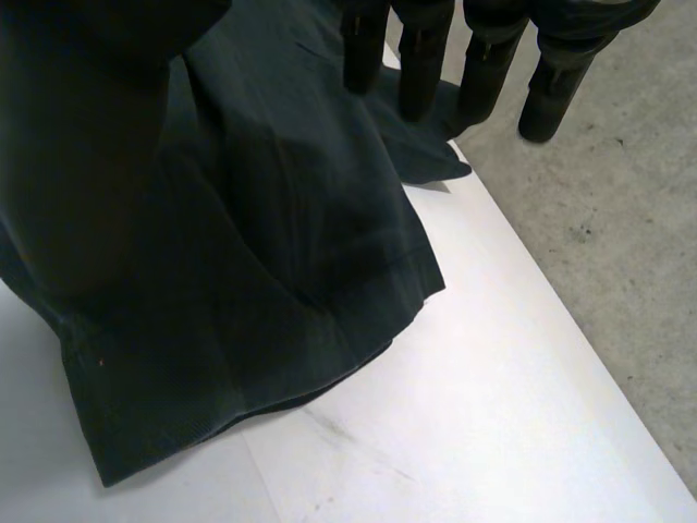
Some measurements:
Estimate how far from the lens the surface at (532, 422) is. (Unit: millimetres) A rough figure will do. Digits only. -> 314
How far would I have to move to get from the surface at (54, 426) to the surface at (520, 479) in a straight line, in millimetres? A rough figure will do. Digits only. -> 253
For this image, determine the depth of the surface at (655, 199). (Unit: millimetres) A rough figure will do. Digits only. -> 523
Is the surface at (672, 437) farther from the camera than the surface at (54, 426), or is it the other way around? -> surface at (672, 437)
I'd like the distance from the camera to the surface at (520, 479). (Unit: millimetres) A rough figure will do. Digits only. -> 263
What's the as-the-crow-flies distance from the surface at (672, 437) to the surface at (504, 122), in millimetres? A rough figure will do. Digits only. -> 469
